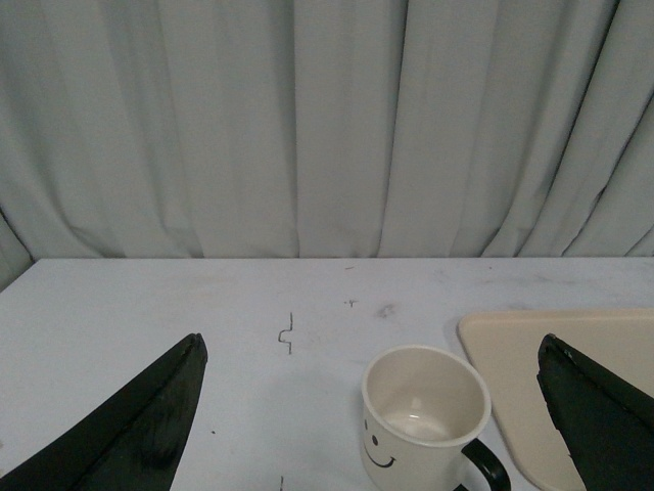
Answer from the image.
<question>I'm trying to figure out how much farther back the point at 417,65 is than the handle at 489,464. Any idea in m?</question>
<answer>roughly 0.181 m</answer>
<question>I'm trying to figure out how much farther back the point at 489,203 is than the point at 58,453. Any idea in m?</question>
<answer>roughly 0.510 m</answer>
<question>I'm trying to figure out how much farther back the point at 179,261 is than the mug at 423,419. Any idea in m?</question>
<answer>roughly 0.238 m</answer>
<question>So how much further back is the point at 553,214 than the point at 453,112, then in m?</question>
<answer>roughly 0.097 m</answer>
<question>Estimate the distance between the camera and the point at 152,36. [m]</question>
<answer>roughly 0.432 m</answer>
<question>Could you tell me how far apart the point at 417,65 and the mug at 423,419 really are in m?</question>
<answer>roughly 0.365 m</answer>
